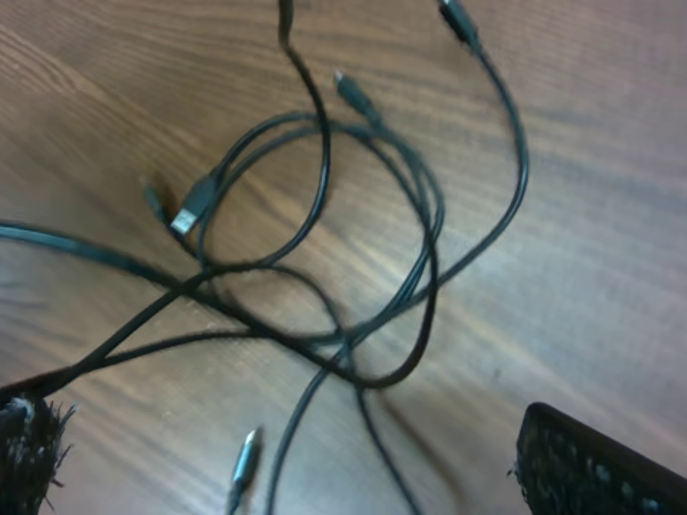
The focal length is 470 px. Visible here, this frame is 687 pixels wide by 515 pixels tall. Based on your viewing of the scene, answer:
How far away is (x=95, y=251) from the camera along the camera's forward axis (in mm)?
324

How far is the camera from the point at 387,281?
0.901ft

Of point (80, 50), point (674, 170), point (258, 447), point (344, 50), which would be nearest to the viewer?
point (674, 170)

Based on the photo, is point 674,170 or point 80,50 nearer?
point 674,170

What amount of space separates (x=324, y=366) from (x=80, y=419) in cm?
18.2

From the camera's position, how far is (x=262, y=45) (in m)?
0.32

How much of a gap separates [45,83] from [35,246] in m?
0.14

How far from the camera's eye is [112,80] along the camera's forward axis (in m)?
0.34

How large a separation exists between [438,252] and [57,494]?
1.003ft

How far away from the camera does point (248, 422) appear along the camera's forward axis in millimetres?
281

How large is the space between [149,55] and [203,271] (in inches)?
6.91

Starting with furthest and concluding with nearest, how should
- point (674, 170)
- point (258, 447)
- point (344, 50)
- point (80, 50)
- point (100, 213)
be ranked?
point (80, 50) > point (100, 213) > point (344, 50) > point (258, 447) > point (674, 170)

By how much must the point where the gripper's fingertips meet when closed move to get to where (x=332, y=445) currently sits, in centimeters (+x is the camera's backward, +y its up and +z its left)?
(-17.4, -7.4, -0.3)

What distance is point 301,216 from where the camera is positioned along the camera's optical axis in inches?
11.50

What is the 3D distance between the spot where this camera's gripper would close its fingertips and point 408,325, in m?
0.18

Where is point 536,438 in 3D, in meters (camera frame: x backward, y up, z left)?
(-0.092, -0.034, -0.036)

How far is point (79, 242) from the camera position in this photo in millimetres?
328

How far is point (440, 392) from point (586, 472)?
0.19 meters

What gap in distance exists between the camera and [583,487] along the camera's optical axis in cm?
7.8

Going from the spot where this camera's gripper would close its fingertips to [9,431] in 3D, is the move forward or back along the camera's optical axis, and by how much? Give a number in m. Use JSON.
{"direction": "back", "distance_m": 0.020}

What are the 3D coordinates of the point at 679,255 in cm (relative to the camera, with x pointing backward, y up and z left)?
(-24.5, 0.1, -16.4)

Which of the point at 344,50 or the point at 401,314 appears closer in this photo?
the point at 401,314

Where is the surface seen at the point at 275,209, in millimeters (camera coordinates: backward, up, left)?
(-296, 31, 44)

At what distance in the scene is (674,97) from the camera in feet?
0.84

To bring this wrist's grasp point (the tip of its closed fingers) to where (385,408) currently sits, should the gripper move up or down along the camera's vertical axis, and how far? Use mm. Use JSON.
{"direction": "down", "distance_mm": 51}

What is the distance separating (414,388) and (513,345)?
0.06 m

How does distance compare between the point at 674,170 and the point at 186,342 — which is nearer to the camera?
the point at 674,170
